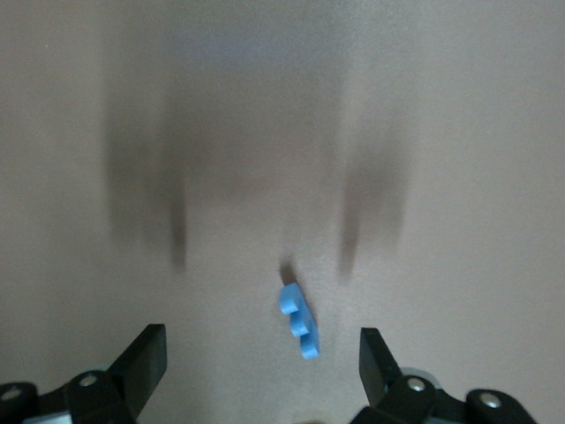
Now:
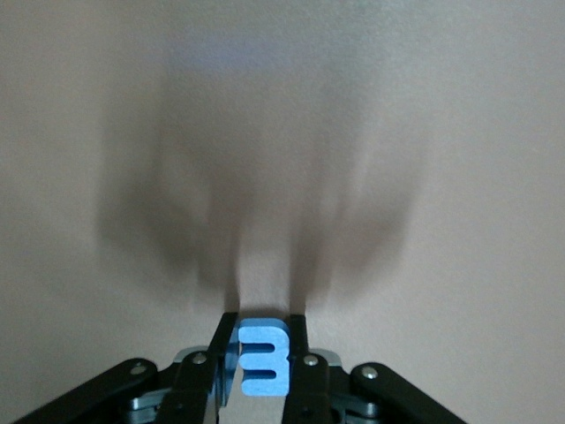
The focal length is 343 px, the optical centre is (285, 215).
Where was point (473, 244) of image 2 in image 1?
[447, 214]
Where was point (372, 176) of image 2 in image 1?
[354, 155]
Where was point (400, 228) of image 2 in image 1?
[381, 201]
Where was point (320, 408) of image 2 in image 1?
on the gripper
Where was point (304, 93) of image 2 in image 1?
[291, 83]
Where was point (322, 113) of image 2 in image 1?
[308, 100]
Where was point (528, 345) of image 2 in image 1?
[499, 304]
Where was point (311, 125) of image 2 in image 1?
[298, 112]
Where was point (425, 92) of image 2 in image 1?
[399, 78]
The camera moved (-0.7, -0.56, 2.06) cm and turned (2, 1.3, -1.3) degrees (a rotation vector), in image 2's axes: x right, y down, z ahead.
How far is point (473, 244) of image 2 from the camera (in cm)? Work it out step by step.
In image 1: (447, 214)
Lens distortion: small
Without the rotation = (447, 214) rotated by (-2, -1.3, 1.3) degrees = (438, 229)
Shift in x = 438 - 473 = -35 px
Pixels from centre = 438 - 285 = 153 px
Depth = (focal length · move right - pixels from centre · move ahead) / shift = (343 · (-0.7) - 153 · 2.06) / (-35) = (-240.1 - 315.18) / (-35) = -555.28 / (-35) = 15.9 cm
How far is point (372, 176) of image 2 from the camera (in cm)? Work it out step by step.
In image 1: (354, 155)
Lens distortion: small
Without the rotation = (354, 155) rotated by (-2, -1.3, 1.3) degrees = (347, 169)
Shift in x = 347 - 372 = -25 px
Pixels from centre = 347 - 285 = 62 px
Depth = (focal length · move right - pixels from centre · move ahead) / shift = (343 · (-0.7) - 62 · 2.06) / (-25) = (-240.1 - 127.72) / (-25) = -367.82 / (-25) = 14.7 cm
